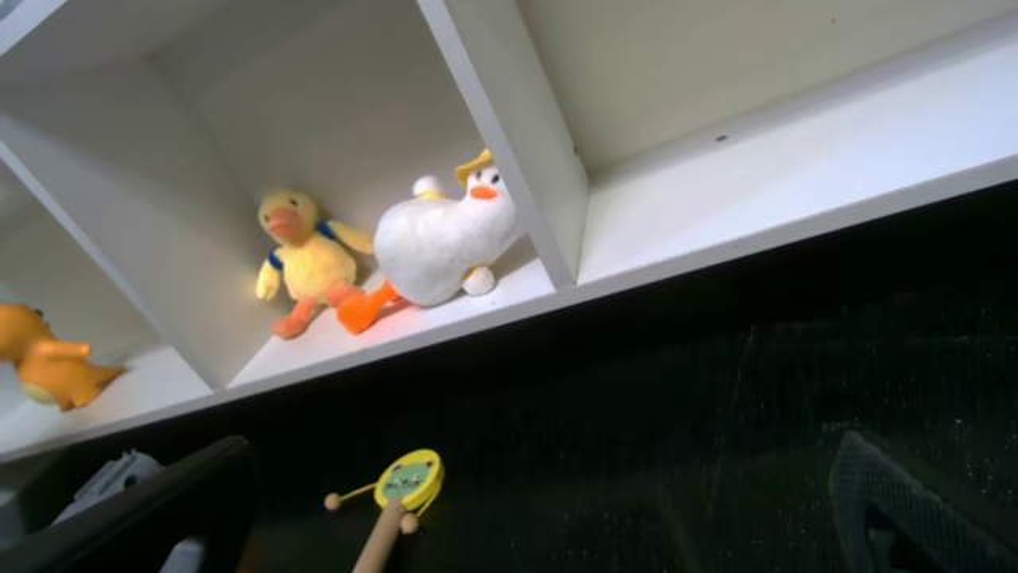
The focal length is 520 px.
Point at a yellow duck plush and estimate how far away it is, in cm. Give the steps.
Position in the image: (309, 261)
Endpoints: (264, 262), (354, 266)
Apparent size = √((354 − 264)² + (266 − 262)²) = 90 px
Real size ≈ 8.6 cm
Depth = focal length × real size ÷ apparent size = 520 × 8.6 ÷ 90 = 49.7 cm
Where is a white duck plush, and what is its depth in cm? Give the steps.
Position in the image: (442, 237)
Endpoints: (400, 203), (444, 300)
Apparent size = √((444 − 400)² + (300 − 203)²) = 107 px
Real size ≈ 7.5 cm
Depth = focal length × real size ÷ apparent size = 520 × 7.5 ÷ 107 = 36.4 cm
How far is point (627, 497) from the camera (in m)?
0.282
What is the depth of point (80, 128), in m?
0.388
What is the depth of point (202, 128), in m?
0.487
